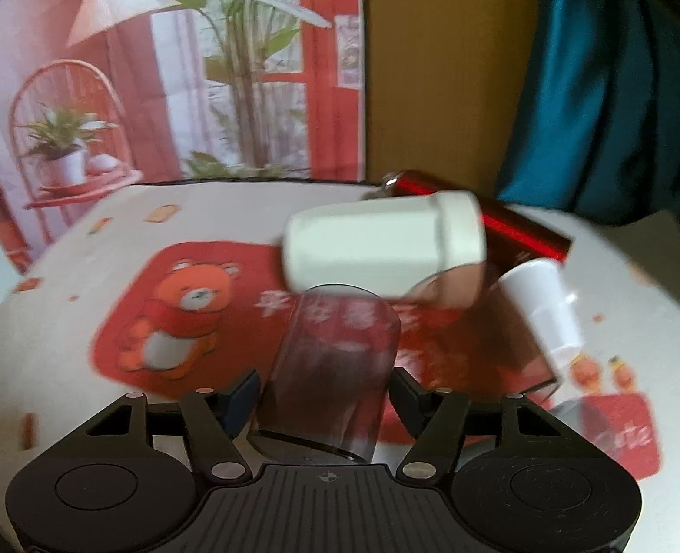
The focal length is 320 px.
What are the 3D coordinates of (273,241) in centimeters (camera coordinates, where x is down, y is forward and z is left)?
(-3.5, 31.7, 6.6)

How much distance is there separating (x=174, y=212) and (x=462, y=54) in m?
0.445

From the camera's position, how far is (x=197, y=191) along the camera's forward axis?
1.368 ft

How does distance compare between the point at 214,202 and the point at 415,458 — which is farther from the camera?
the point at 214,202

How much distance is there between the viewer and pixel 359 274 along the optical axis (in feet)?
0.704

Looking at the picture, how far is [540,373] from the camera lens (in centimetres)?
14.2

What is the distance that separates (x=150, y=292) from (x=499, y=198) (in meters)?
0.444

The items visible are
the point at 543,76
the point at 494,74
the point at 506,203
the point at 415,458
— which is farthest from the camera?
the point at 506,203

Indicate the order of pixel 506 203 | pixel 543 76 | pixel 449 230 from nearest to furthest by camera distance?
pixel 449 230 → pixel 543 76 → pixel 506 203

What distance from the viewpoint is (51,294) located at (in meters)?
0.264

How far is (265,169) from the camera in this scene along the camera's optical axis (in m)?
0.617

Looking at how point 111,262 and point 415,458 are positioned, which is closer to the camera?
point 415,458

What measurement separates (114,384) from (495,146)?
0.511 m

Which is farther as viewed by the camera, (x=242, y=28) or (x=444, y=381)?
(x=242, y=28)

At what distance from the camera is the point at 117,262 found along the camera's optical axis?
30.1cm

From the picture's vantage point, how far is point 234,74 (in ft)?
1.576

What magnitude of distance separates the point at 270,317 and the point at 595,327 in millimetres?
289

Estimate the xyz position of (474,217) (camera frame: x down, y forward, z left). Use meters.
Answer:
(-0.039, 0.193, -0.086)

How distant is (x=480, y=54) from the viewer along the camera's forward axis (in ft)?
1.079

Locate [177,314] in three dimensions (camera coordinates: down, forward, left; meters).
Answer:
(0.030, 0.245, 0.135)

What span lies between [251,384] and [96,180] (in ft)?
2.488

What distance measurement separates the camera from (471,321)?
21.2 cm

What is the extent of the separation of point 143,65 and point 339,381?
0.663 metres
